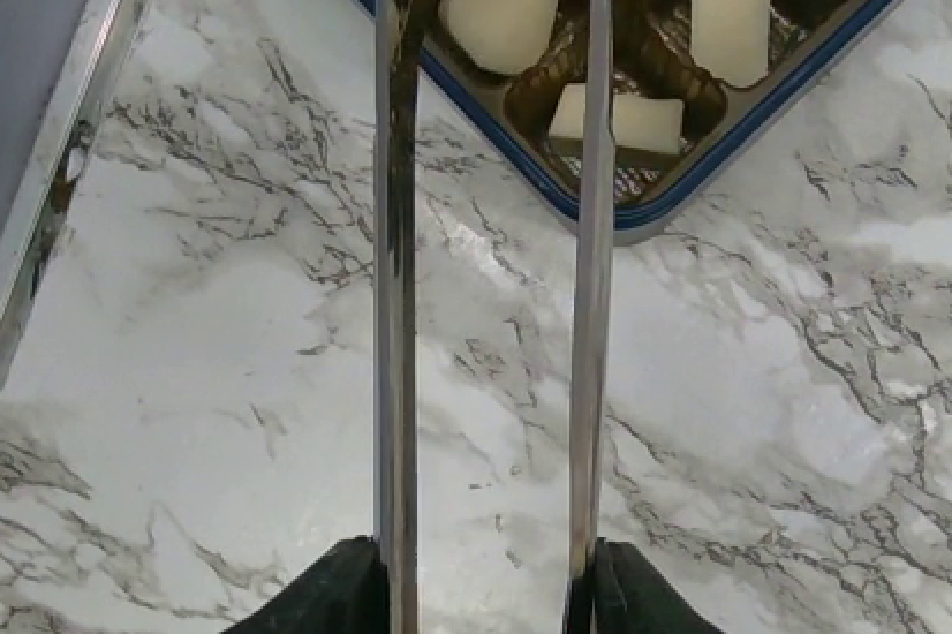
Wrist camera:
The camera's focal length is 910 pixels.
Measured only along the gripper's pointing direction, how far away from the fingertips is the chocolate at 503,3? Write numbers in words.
fifteen centimetres

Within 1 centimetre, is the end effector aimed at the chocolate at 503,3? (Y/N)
N

